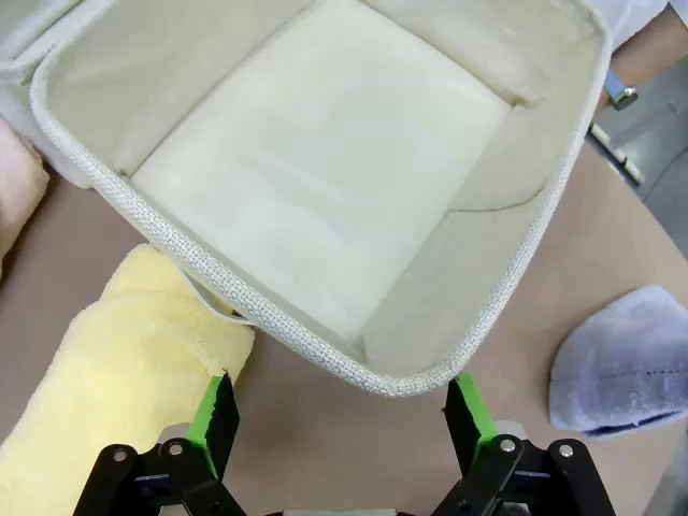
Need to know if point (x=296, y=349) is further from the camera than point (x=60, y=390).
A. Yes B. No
B.
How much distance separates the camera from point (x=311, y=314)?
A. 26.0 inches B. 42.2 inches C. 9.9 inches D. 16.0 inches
C.
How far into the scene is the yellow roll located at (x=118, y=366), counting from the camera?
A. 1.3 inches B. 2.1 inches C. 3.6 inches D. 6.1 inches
D.
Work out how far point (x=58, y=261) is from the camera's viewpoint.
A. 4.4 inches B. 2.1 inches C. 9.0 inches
C.
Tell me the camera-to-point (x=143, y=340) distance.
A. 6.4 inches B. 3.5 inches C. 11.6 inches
A.
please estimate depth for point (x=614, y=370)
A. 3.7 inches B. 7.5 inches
B.
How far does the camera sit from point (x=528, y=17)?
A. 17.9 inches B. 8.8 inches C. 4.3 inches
B.
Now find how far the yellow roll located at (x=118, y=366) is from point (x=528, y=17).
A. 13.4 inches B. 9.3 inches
A.
